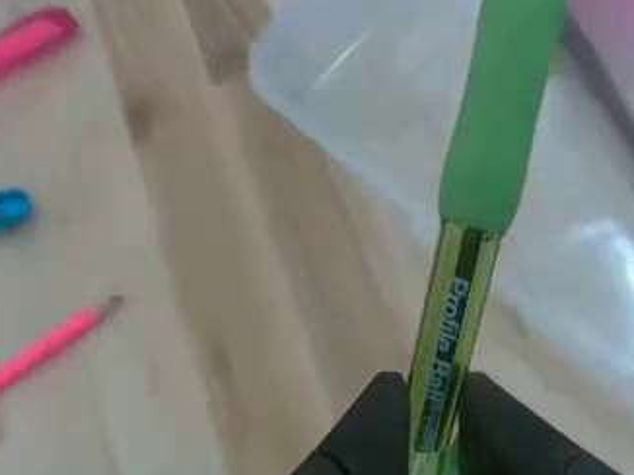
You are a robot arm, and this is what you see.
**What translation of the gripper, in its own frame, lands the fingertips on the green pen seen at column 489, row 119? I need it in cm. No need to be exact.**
Right: 1 centimetre; up: 5 centimetres; back: 1 centimetre

